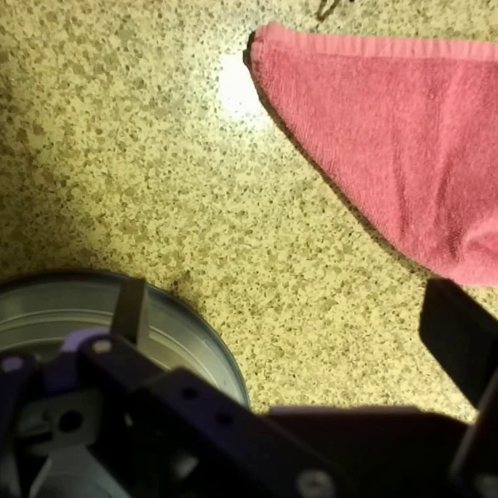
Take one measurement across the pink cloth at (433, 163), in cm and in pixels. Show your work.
Real size ≈ 15.6 cm
Opposite edges: (426, 266), (443, 41)
Apparent size = √((443 − 426)² + (266 − 41)²) = 226 px
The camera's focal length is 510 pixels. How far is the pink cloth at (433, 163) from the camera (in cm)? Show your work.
Distance from the camera = focal length × real size / apparent size = 510 × 15.6 / 226 = 35.2 cm
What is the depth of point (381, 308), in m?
0.38
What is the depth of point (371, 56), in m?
0.34
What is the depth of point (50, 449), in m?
0.11
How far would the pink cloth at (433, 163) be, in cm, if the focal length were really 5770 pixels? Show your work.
Distance from the camera = focal length × real size / apparent size = 5770 × 15.6 / 226 = 398.3 cm
